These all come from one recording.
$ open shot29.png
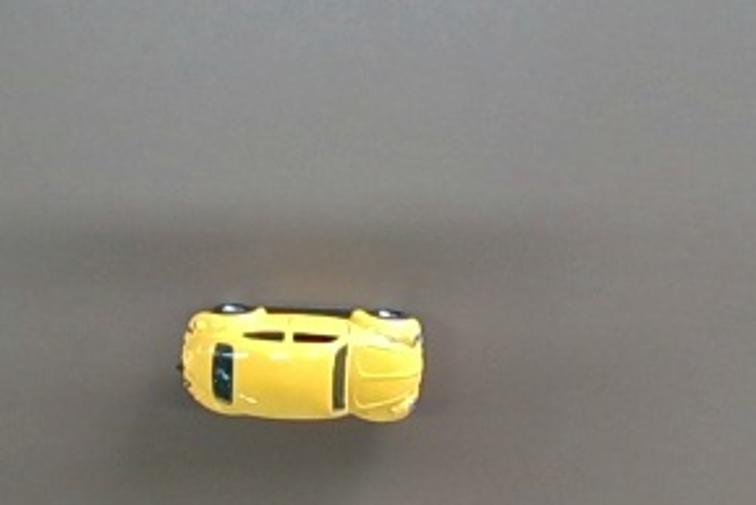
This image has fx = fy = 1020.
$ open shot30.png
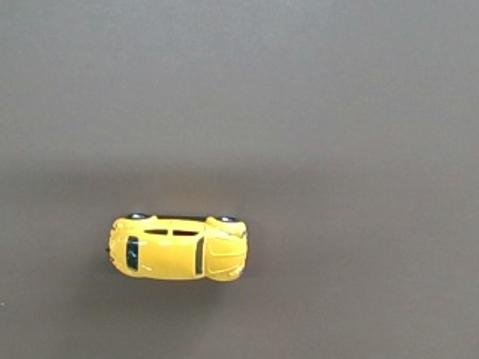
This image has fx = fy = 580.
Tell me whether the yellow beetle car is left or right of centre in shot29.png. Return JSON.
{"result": "left"}
